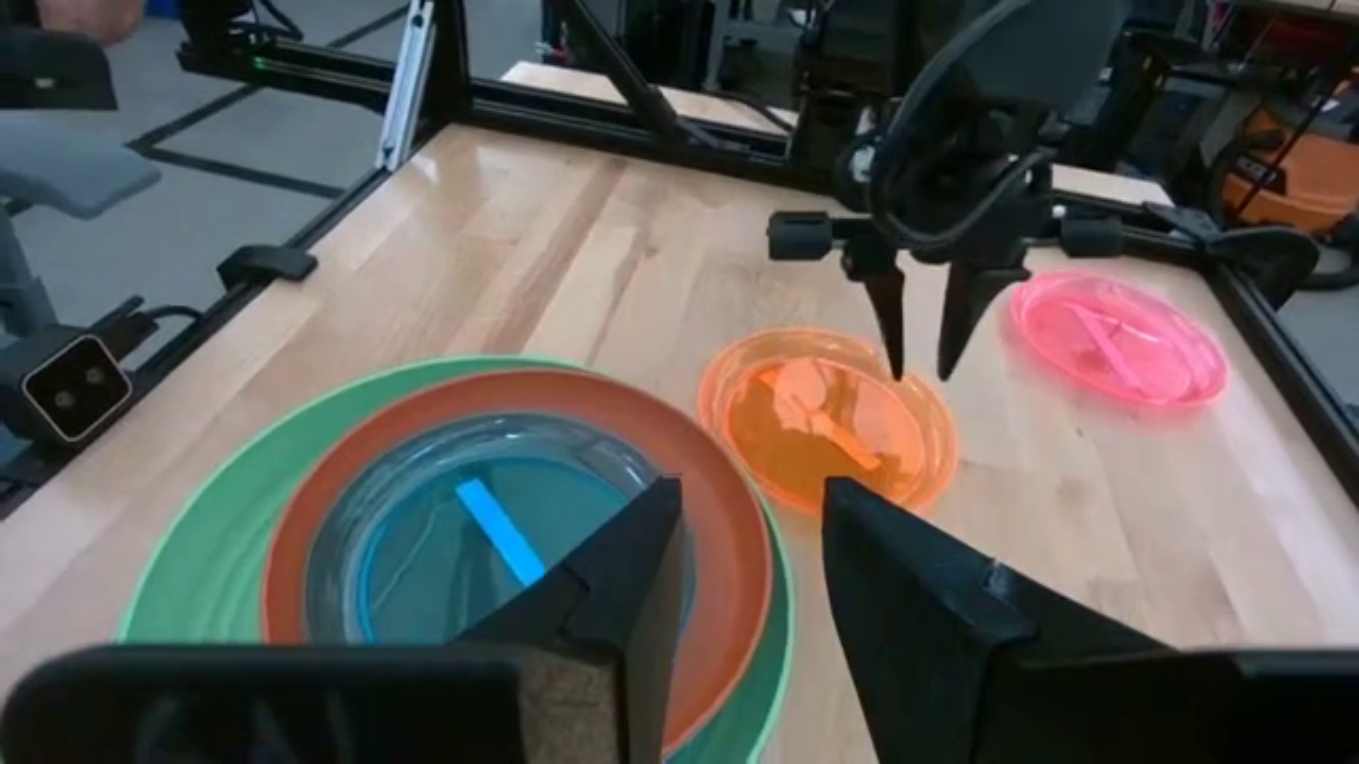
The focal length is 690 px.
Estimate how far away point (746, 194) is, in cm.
63.4
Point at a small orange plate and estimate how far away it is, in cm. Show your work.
Position in the image: (803, 406)
Edge pixels: (718, 356), (934, 495)
Size in the image = sqrt((934 - 718)^2 + (495 - 356)^2) = 257 px
True size: about 15.9 cm
Depth = focal length * true size / size in the image = 690 * 15.9 / 257 = 42.7 cm
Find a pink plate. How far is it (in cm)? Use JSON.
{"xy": [1096, 327], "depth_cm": 53.7}
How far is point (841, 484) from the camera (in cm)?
10.4
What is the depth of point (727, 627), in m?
0.272
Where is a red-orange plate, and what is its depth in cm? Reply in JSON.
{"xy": [578, 395], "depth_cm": 34.4}
